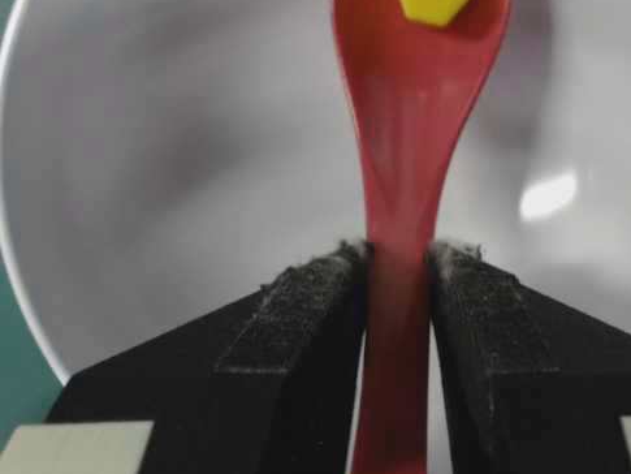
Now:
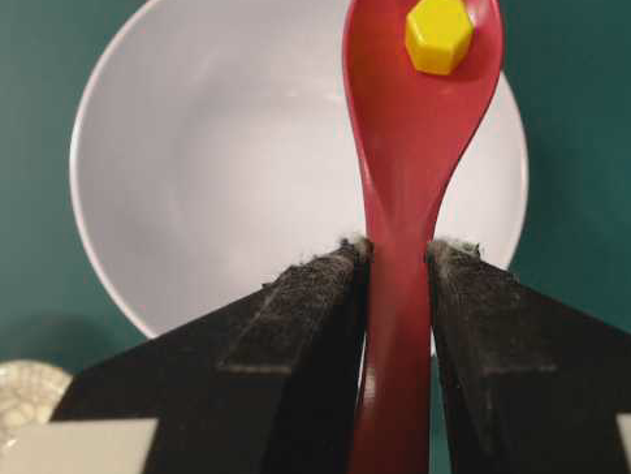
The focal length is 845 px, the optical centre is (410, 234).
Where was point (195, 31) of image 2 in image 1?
out of view
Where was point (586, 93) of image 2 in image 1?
out of view
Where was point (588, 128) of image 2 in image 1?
out of view
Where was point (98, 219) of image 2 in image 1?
[80, 306]
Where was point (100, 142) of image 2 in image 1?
[56, 181]
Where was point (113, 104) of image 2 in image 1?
[63, 113]
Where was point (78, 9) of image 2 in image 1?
out of view
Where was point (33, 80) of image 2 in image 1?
out of view
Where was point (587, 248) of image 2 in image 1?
out of view
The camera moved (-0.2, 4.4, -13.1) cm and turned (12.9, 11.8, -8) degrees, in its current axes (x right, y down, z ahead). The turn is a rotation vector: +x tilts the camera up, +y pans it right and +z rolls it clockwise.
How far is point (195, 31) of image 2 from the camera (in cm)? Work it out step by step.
In image 1: out of view, so can't triangulate
Estimated depth ~ 30.7 cm
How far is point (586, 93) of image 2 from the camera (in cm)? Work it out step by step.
In image 1: out of view, so can't triangulate
Estimated depth ~ 38.4 cm
